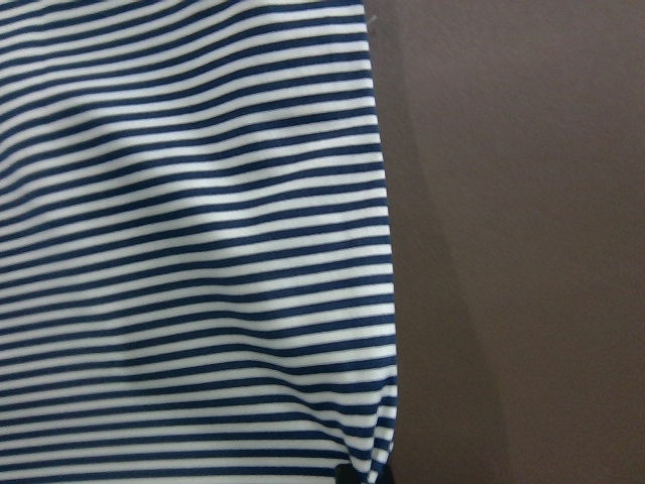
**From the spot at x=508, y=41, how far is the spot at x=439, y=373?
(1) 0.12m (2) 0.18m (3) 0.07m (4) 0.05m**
1

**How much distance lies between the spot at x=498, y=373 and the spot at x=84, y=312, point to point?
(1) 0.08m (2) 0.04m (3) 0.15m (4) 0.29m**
3

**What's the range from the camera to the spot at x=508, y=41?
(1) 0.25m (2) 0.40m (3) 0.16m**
3

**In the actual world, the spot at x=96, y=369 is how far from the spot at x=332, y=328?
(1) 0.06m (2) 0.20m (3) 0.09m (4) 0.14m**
3

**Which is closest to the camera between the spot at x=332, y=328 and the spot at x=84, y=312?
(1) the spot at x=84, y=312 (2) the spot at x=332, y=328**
2

